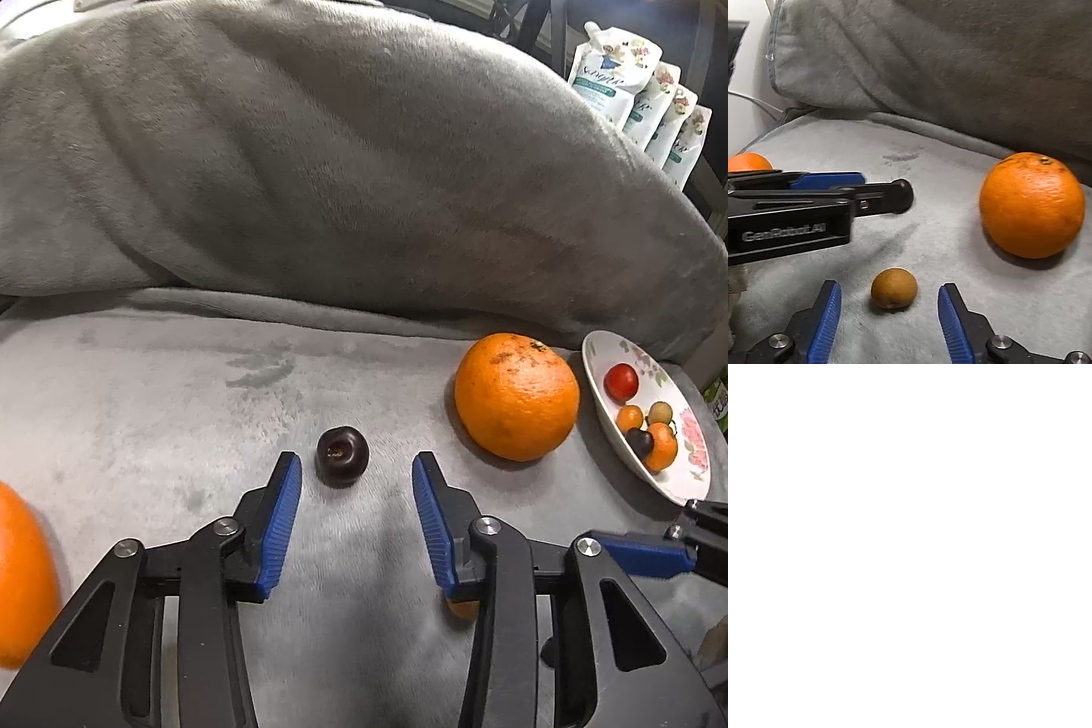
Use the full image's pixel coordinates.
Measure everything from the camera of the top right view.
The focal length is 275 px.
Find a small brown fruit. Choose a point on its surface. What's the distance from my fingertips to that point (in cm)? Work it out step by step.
Where the fingertips would meet: at (888, 294), depth ≈ 12.9 cm
Small brown fruit: at (894, 288), depth ≈ 15.3 cm
Forward = object depth − fingertip depth = 15.3 − 12.9 = 2.4 cm
Right of the fingertips ≈ 0.3 cm
Down from the fingertips ≈ 0.3 cm
Total distance = √(forward² + right² + down²) = √(2.4² + 0.3² + 0.3²) = 2.4 cm
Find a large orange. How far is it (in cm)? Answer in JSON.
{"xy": [1032, 205], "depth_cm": 13.4}
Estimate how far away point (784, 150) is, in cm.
33.6
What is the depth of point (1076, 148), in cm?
18.0
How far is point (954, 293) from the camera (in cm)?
10.8
